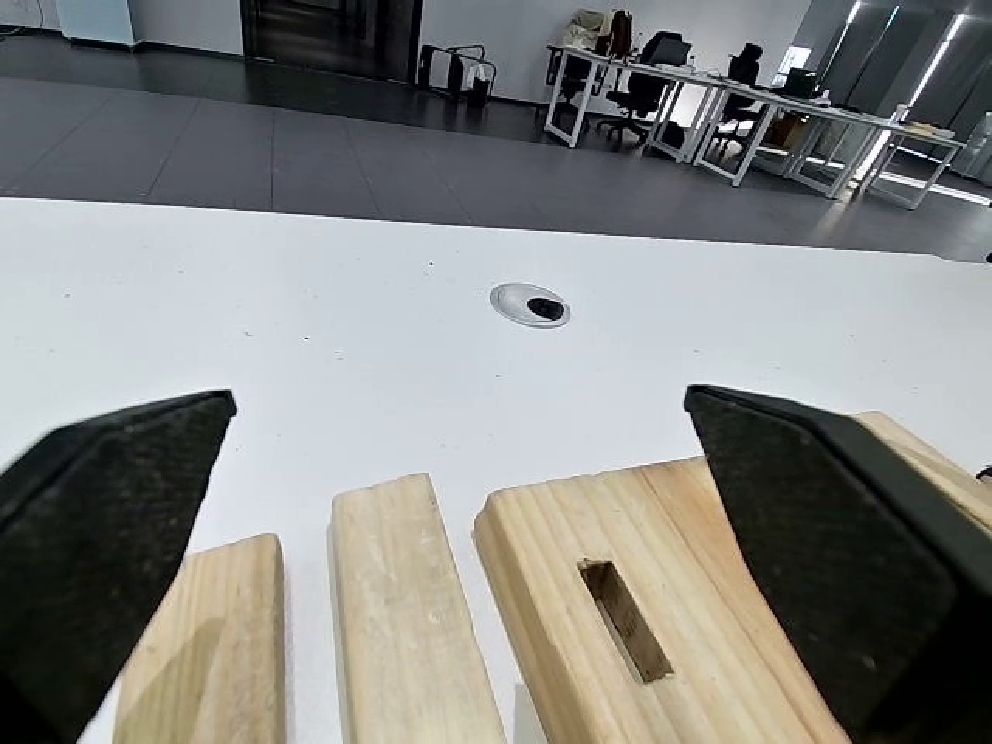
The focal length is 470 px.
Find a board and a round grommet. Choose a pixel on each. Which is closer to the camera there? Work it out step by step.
Board: pixel (414, 670), depth: about 12.4 cm
Round grommet: pixel (532, 306), depth: about 34.9 cm
Compare the depths: 12.4 < 34.9
Closer to the camera: board
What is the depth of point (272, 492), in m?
0.185
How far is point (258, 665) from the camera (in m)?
0.120
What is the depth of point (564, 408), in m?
0.263
